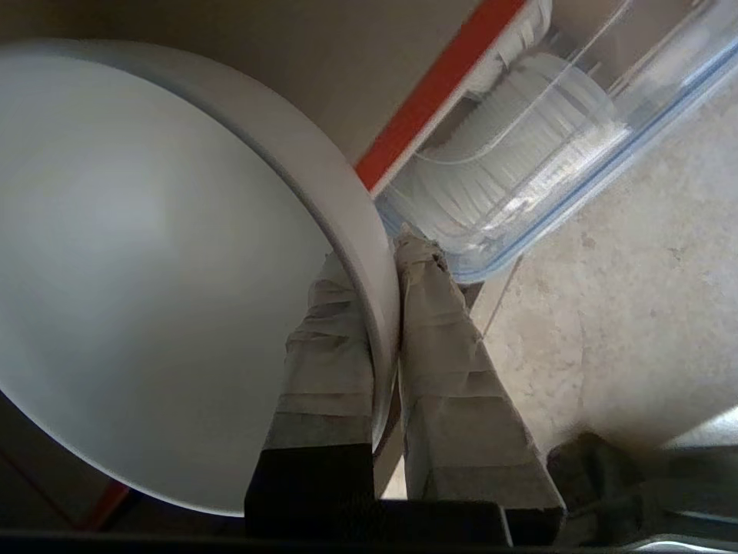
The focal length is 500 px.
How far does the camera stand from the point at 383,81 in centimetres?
14.9

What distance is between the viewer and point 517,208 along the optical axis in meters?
0.34

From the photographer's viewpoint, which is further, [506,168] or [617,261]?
[617,261]

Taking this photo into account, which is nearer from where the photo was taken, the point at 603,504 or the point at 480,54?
the point at 480,54

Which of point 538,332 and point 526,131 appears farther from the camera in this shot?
point 538,332

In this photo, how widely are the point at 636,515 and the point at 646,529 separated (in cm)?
2.0

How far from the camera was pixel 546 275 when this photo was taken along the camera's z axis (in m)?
0.63

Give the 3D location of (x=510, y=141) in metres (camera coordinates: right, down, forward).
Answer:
(0.092, -0.089, 0.328)

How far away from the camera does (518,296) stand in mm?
659

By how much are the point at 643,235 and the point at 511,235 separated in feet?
1.01

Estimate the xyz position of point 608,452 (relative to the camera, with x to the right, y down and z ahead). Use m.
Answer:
(0.306, 0.225, 0.642)

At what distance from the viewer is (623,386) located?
651 millimetres

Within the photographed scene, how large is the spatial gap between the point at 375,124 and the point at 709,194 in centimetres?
52.0

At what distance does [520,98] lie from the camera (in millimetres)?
317

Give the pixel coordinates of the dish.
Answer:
[99,253]

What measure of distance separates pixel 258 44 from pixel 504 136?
8.41 inches

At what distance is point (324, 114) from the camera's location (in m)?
0.16

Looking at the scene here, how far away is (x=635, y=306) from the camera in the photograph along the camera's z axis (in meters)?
0.61
